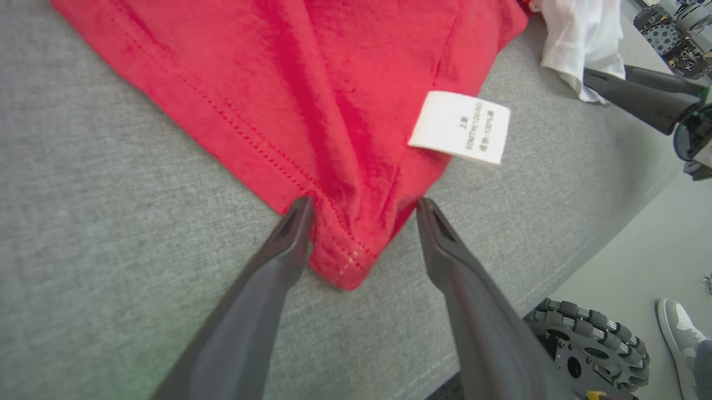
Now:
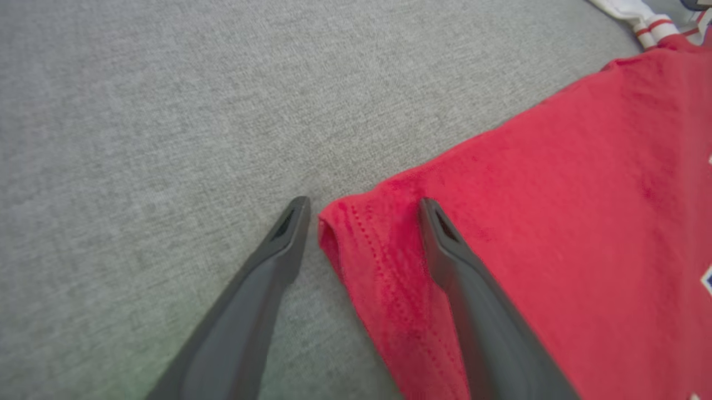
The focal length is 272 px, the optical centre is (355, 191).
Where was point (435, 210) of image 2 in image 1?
on the gripper
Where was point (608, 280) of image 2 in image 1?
out of view
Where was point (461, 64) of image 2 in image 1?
out of view
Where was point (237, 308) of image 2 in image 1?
on the gripper
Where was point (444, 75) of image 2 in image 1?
out of view
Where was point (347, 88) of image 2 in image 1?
out of view
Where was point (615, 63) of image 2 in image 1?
out of view
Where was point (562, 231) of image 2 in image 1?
out of view
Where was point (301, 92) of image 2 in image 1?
out of view
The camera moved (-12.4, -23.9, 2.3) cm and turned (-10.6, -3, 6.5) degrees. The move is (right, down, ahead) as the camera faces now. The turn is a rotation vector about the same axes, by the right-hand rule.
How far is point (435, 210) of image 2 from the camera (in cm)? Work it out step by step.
Same point in image 1: it moves with the camera, so can't triangulate
Depth: about 9.3 cm
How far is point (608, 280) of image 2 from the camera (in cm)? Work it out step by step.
Same point in image 1: out of view, so can't triangulate
Depth: about 10.4 cm
